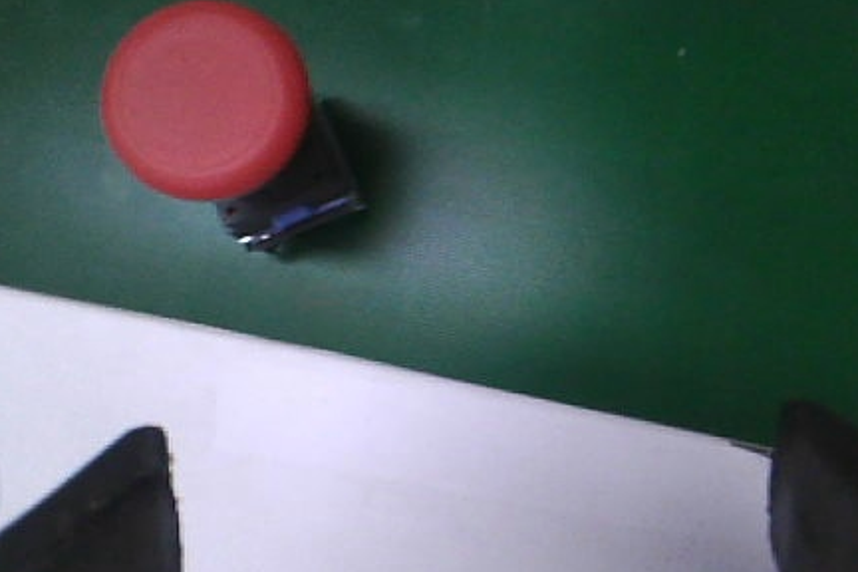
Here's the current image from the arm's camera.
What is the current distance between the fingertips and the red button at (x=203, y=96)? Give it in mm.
99 millimetres
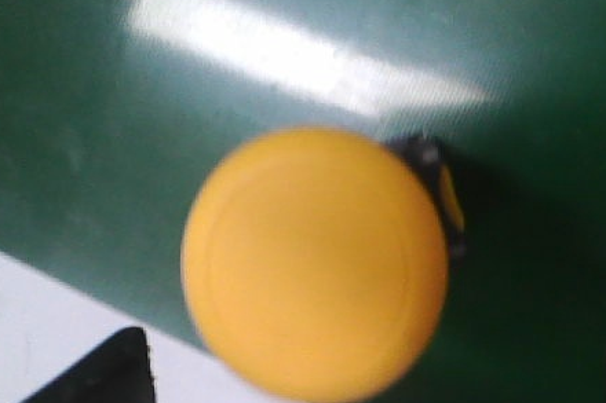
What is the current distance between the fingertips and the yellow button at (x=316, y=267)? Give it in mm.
28 millimetres
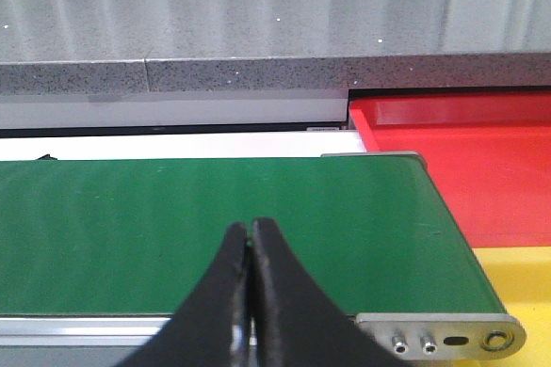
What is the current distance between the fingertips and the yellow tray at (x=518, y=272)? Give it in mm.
270 millimetres
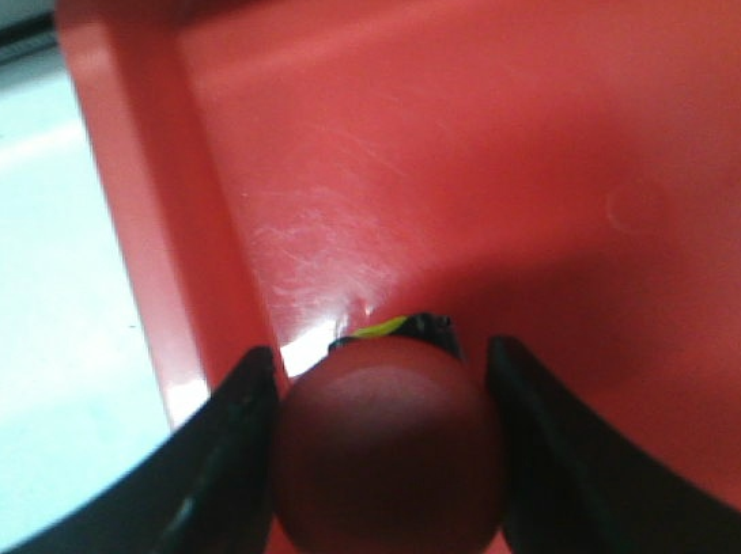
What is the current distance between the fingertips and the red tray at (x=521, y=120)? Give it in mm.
114 millimetres
